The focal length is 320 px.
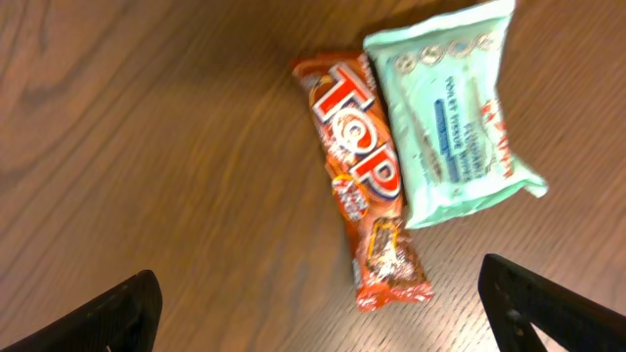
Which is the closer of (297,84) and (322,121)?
(322,121)

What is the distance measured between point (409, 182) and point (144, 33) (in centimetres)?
22.4

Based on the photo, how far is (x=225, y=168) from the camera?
0.240m

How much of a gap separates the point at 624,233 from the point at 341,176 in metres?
0.190

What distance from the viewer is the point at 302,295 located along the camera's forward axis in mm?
238

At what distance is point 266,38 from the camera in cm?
22.9

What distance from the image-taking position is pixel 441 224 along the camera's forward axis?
22.3 centimetres

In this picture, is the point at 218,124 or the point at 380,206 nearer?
the point at 380,206

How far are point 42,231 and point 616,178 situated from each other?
1.414 ft

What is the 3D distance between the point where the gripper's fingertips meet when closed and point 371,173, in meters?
0.124

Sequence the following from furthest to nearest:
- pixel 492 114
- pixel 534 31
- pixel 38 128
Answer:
pixel 38 128 > pixel 534 31 > pixel 492 114

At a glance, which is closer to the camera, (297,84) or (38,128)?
(297,84)

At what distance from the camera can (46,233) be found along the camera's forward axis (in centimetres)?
26.3

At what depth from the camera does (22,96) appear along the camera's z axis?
0.842 ft

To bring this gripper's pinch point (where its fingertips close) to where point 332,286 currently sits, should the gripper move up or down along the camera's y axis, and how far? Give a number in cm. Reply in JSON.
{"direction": "down", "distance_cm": 4.8}

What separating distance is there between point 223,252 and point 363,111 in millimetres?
148

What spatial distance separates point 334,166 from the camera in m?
0.212

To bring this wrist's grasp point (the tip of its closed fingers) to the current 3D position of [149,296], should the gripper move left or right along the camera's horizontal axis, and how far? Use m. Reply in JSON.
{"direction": "left", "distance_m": 0.045}

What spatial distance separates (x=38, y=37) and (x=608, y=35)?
0.411 m

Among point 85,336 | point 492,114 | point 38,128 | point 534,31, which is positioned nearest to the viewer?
point 85,336

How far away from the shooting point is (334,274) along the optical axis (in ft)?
0.767

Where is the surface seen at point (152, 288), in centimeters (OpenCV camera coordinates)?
(-4.5, 3.2, 8.9)

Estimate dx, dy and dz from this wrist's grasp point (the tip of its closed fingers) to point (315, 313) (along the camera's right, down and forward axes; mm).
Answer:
(4, 69, 143)

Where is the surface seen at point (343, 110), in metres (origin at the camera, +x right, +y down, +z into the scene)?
(0.022, -0.042, 0.204)

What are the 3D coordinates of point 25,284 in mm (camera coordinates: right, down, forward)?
(-243, 93, 269)

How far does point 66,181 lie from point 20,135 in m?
0.055

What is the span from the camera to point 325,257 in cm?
23.4
